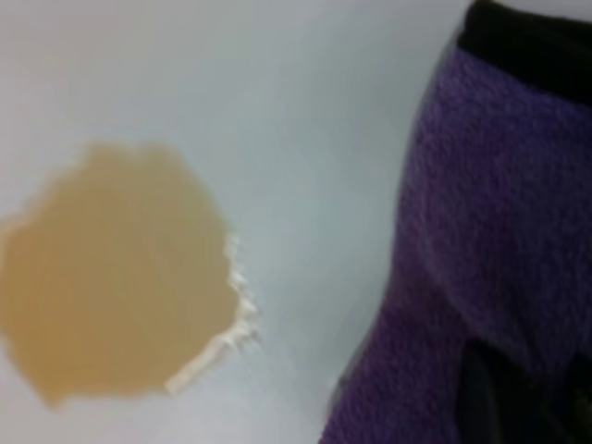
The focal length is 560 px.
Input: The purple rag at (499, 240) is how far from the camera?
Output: 118mm
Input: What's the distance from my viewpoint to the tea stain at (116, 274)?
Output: 156mm
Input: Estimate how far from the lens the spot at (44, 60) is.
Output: 149mm
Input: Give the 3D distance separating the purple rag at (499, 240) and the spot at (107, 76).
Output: 105mm
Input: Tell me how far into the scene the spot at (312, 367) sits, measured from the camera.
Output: 154mm
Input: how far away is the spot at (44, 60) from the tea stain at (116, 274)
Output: 60mm
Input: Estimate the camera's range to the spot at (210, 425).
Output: 160mm
